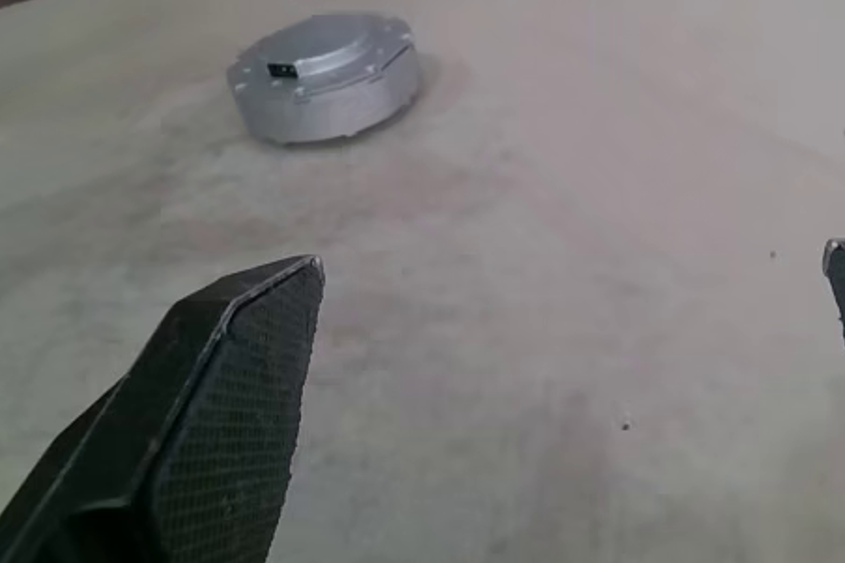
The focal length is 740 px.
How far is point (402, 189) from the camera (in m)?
0.318
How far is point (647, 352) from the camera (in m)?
0.224
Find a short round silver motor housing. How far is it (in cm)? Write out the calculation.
Pixel: (324, 109)
Edges: (239, 113), (414, 43)
Size in the image = √((414 - 239)² + (113 - 43)²) = 188 px
Physical size ≈ 9.1 cm
Distance = focal length · physical size / size in the image = 740 · 9.1 / 188 = 35.8 cm
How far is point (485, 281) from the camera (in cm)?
26.3
